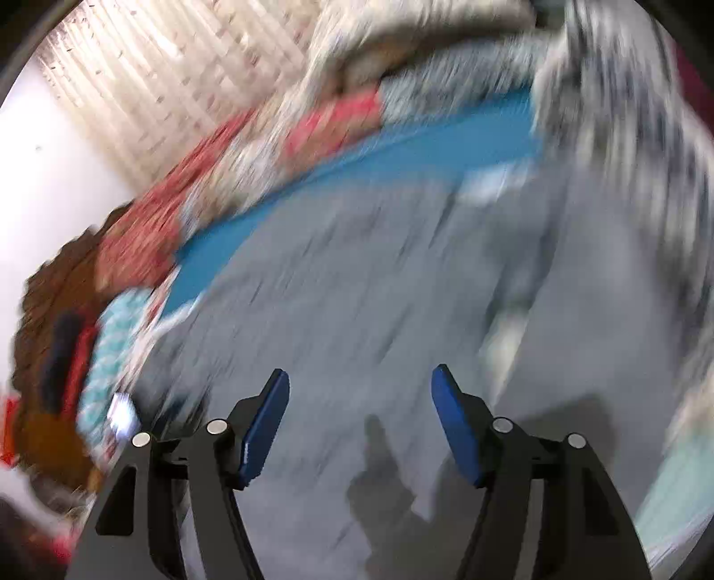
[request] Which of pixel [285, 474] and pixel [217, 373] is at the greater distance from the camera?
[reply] pixel [217, 373]
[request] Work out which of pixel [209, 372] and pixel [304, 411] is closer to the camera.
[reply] pixel [304, 411]
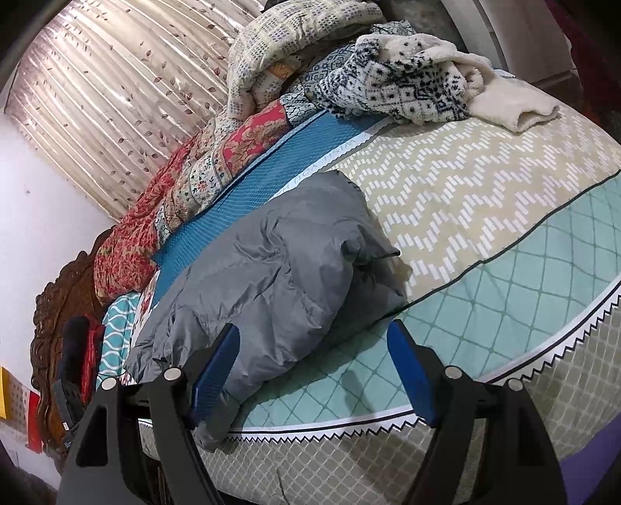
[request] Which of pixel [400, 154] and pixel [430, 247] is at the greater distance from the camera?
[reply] pixel [400, 154]
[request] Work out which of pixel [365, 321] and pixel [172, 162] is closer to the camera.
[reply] pixel [365, 321]
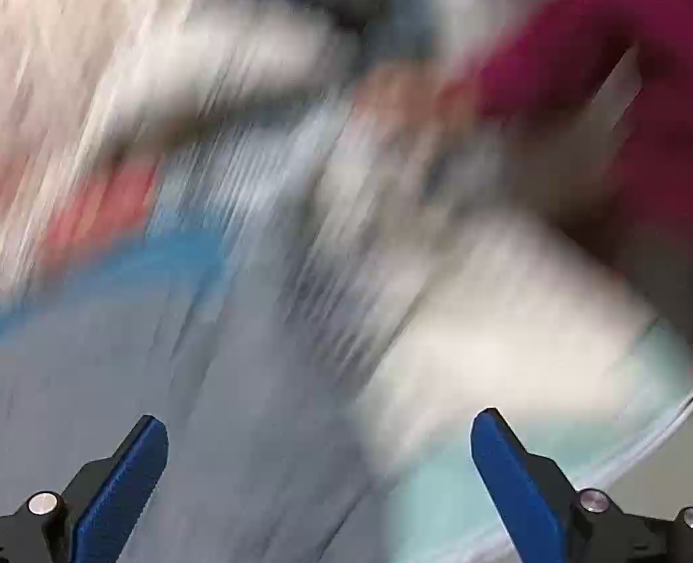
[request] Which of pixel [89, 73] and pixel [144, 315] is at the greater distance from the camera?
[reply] pixel [89, 73]
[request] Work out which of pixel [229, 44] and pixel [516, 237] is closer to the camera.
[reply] pixel [516, 237]
